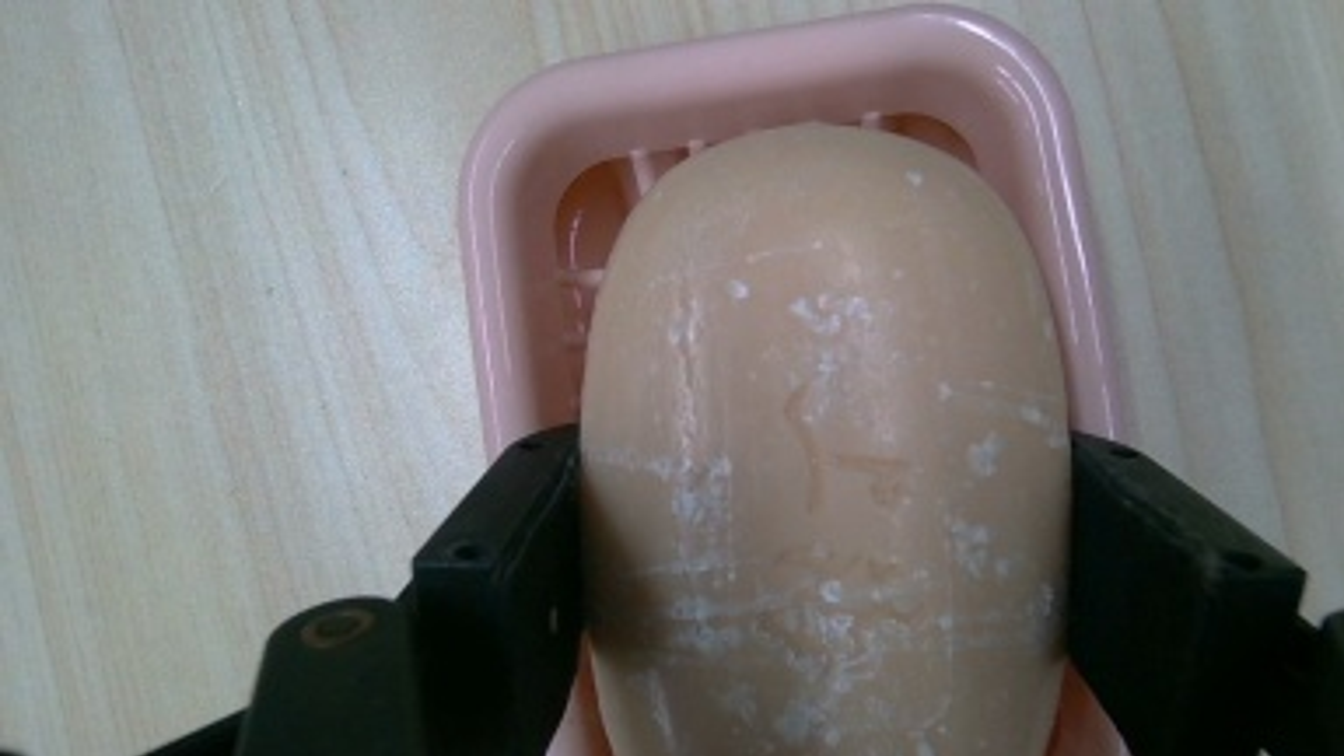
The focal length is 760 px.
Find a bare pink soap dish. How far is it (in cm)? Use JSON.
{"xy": [925, 75], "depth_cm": 10.4}
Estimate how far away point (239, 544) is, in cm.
13.9
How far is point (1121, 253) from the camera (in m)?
0.134
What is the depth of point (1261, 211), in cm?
13.2
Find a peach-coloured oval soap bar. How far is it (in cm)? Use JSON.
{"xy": [827, 484], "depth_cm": 7.2}
